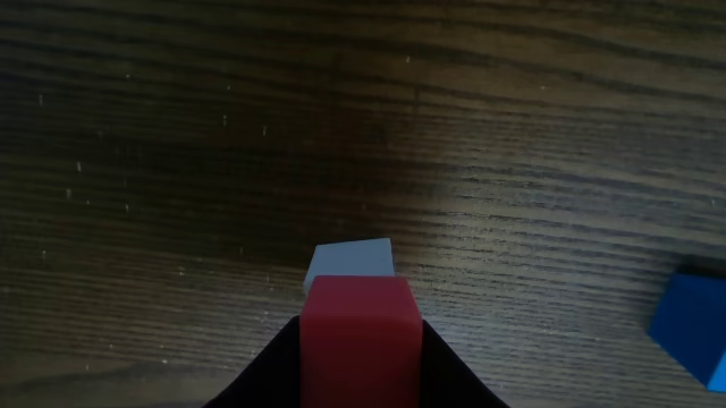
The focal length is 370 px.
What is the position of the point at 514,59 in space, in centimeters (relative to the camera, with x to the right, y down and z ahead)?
(4.8, -4.4, 11.0)

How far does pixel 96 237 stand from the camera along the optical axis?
13.2 cm

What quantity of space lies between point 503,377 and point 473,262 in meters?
0.052

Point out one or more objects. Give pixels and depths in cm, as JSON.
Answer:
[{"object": "red cube", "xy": [362, 333], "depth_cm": 7.9}, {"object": "pale grey cube", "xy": [353, 260], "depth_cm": 12.0}]

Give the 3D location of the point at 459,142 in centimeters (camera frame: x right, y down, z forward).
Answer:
(3.4, -2.0, 11.8)

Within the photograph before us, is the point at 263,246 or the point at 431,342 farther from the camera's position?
the point at 263,246

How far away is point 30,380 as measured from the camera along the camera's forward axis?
152mm

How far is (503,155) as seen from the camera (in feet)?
0.388

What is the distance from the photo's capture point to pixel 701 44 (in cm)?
10.7

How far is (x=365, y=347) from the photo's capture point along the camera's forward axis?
0.260 feet

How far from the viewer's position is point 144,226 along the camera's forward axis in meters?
0.130

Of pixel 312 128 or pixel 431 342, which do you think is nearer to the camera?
pixel 431 342

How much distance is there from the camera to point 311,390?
0.080m

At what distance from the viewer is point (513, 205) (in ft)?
0.403

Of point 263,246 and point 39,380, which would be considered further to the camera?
point 39,380

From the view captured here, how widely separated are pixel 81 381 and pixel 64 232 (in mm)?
67

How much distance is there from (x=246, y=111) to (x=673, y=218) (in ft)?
0.477

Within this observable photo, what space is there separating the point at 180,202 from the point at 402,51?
8.9 cm
